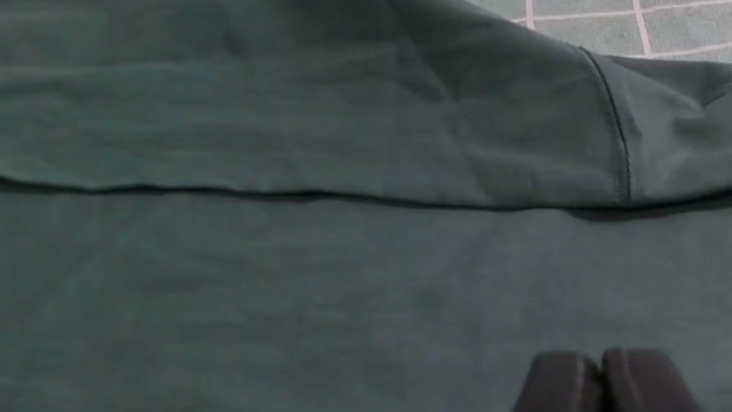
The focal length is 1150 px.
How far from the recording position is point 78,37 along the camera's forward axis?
0.52 meters

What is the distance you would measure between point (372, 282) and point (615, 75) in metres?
0.12

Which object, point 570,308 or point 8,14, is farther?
point 8,14

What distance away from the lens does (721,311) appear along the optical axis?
0.33 meters

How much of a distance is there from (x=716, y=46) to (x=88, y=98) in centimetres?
25.1

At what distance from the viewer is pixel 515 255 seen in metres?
0.36

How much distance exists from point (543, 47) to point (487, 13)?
31mm

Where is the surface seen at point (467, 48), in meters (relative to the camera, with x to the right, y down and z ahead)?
(0.038, -0.060, 0.434)

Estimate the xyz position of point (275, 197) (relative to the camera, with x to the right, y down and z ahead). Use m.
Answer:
(-0.031, -0.003, 0.410)

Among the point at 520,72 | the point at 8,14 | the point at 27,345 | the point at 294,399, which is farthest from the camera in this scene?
the point at 8,14

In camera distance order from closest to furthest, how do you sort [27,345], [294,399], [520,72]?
[294,399], [27,345], [520,72]

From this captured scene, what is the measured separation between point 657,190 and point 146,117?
20.2 cm

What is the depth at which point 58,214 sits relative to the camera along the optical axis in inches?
16.54

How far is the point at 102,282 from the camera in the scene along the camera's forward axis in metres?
0.39

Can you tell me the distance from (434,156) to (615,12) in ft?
0.43

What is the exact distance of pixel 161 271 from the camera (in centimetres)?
38.6

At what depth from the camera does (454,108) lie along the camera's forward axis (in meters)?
0.42

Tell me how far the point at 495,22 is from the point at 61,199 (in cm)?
16.7

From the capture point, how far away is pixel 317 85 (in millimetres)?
458

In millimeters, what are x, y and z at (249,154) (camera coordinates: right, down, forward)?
(-42, -19, 431)

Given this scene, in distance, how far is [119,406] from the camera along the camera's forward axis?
34.0 cm

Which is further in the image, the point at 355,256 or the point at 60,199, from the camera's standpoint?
the point at 60,199

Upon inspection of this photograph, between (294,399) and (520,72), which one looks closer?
(294,399)
